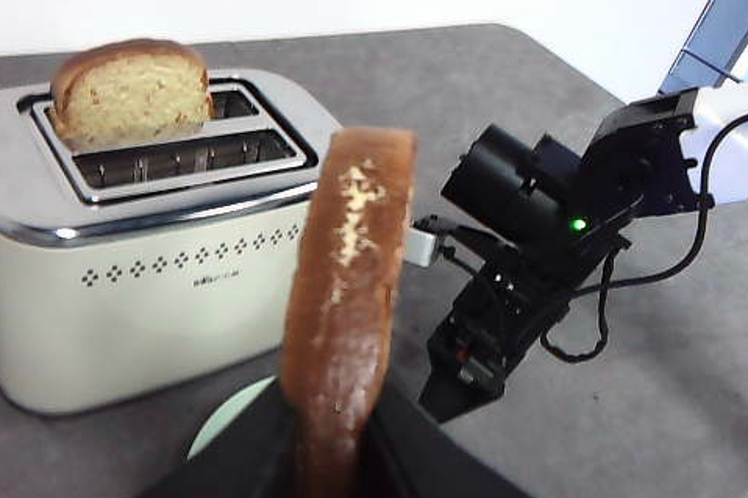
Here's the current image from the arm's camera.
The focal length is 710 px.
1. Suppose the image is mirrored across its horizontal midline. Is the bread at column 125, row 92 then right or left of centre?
Left.
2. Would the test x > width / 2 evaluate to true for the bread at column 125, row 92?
No.
